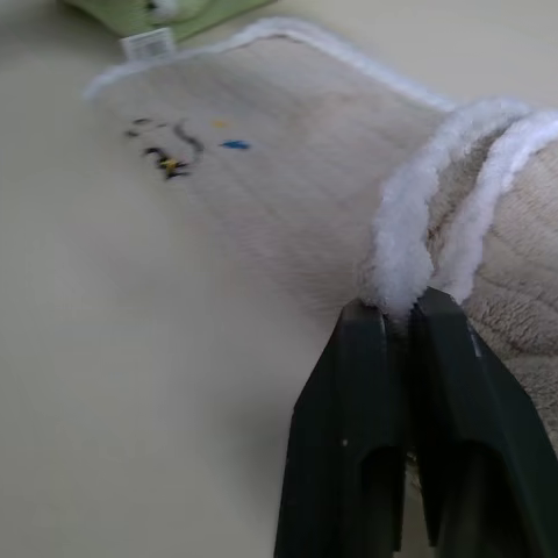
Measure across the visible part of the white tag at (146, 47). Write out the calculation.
True size: about 2.6 cm
Endpoints: (126, 53), (173, 41)
Apparent size = sqrt((173 - 126)^2 + (53 - 41)^2) = 49 px
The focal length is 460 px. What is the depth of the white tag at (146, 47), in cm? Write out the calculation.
Distance = focal length * true size / apparent size = 460 * 2.6 / 49 = 24.4 cm
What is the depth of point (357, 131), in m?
0.19
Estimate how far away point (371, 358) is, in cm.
6.7
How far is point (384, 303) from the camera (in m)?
0.08
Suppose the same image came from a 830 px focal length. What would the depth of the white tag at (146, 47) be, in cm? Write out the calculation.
Distance = focal length * true size / apparent size = 830 * 2.6 / 49 = 44.0 cm
